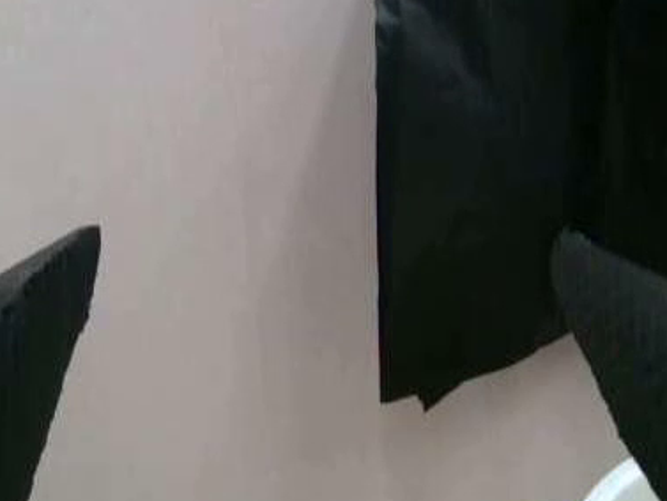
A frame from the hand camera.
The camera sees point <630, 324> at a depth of 10 cm.
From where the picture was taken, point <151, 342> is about 53 cm away.
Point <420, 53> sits 39 cm from the camera.
